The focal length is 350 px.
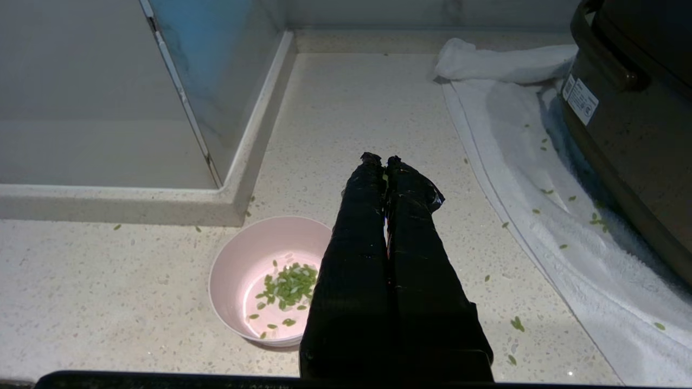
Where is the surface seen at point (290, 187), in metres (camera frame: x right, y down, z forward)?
(-0.064, -0.008, 0.423)

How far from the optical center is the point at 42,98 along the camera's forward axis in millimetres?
295

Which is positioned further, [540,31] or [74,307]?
[540,31]

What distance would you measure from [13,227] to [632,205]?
64.1cm

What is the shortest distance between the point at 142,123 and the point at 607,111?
43.5 cm

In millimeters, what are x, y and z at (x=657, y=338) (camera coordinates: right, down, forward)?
(261, 122, 292)

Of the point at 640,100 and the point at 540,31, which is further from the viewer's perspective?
the point at 540,31

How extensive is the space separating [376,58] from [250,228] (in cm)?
42.9

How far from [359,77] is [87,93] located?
0.397m

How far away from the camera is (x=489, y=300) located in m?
0.322

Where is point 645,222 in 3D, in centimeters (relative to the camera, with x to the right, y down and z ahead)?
(27.6, 2.6, 32.1)

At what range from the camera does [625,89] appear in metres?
0.316

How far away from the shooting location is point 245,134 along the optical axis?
424 mm

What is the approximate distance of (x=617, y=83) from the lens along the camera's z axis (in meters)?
0.322

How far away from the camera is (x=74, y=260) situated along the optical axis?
0.359 metres

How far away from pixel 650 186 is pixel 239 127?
410mm

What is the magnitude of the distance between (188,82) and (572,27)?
1.316 ft

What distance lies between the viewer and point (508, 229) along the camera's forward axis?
376 millimetres

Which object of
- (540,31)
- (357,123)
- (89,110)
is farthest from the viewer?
(540,31)

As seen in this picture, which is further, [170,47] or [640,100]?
[640,100]

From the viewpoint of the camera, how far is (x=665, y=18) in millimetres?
291

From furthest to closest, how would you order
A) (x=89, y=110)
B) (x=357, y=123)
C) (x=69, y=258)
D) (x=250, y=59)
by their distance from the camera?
1. (x=357, y=123)
2. (x=250, y=59)
3. (x=69, y=258)
4. (x=89, y=110)

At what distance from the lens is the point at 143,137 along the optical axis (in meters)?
0.319
